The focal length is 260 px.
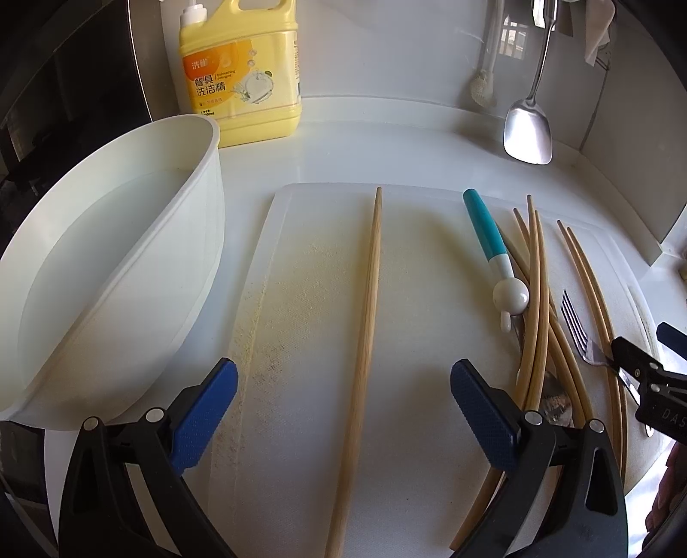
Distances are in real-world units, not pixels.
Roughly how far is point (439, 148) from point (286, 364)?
0.303 m

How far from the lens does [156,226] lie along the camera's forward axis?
76 millimetres

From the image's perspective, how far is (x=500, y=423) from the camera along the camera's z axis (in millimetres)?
63

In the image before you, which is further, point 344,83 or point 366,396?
point 344,83

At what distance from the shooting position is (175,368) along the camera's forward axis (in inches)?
4.75

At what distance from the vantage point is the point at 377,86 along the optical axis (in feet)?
0.966

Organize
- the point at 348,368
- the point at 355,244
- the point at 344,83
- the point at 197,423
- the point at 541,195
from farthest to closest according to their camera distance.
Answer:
the point at 344,83 → the point at 541,195 → the point at 355,244 → the point at 348,368 → the point at 197,423

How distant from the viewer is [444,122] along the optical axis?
0.323 metres

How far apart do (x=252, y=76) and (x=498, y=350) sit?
335 mm

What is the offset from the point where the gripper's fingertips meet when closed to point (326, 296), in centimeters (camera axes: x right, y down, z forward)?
(-0.9, -3.0, 1.0)

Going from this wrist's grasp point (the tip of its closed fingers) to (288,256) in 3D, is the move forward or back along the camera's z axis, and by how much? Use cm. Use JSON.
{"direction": "forward", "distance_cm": 2.6}

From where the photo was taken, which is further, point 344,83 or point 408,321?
point 344,83

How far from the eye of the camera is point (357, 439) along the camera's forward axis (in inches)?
3.89

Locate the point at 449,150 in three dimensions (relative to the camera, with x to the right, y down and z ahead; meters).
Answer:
(0.133, -0.171, 0.280)

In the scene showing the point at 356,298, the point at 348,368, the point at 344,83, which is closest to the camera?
the point at 348,368

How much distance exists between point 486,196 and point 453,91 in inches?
9.09

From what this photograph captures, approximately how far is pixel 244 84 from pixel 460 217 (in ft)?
0.875

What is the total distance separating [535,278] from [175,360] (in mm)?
212

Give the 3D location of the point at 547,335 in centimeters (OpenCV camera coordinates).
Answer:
(10.6, 2.5, 10.5)

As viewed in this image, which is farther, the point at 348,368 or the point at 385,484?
the point at 348,368

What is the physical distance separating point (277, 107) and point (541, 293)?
1.037 feet

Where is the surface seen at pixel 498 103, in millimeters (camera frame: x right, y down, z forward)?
(244, -289, 285)

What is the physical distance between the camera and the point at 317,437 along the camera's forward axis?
0.325 ft

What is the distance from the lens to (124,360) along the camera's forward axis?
7.9 cm

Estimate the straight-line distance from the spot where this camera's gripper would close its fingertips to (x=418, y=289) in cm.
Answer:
5.5

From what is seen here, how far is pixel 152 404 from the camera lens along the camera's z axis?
0.107m

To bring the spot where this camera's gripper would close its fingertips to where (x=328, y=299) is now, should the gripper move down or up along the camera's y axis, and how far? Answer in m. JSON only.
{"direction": "up", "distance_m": 0.028}
